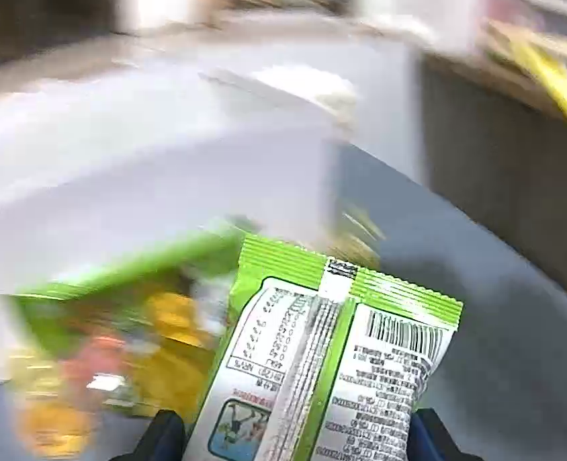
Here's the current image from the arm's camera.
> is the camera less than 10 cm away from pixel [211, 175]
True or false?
False.
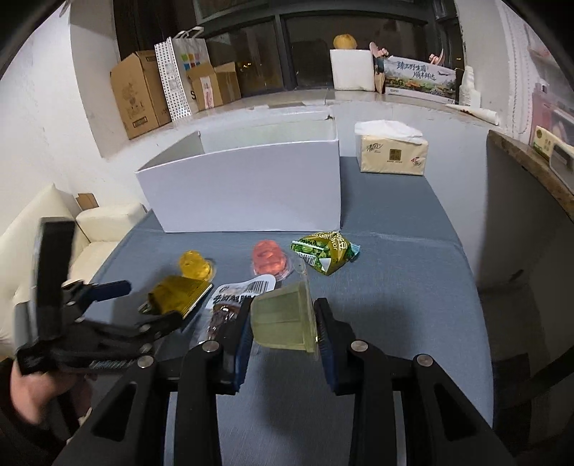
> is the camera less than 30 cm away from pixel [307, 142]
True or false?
True.
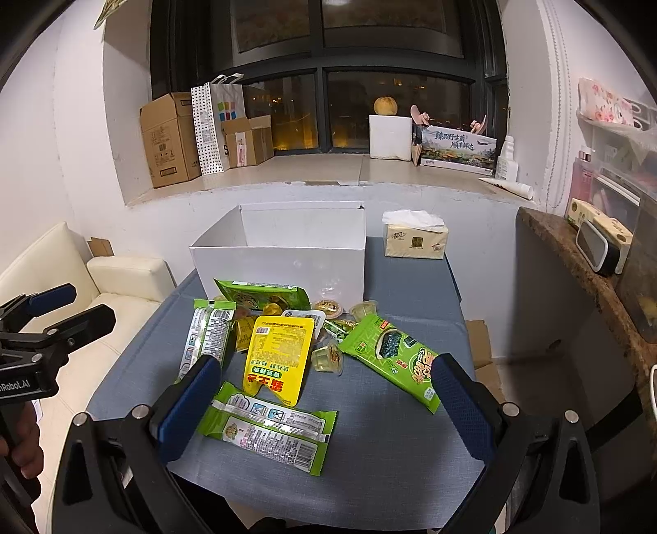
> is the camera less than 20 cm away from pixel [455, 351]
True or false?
False.
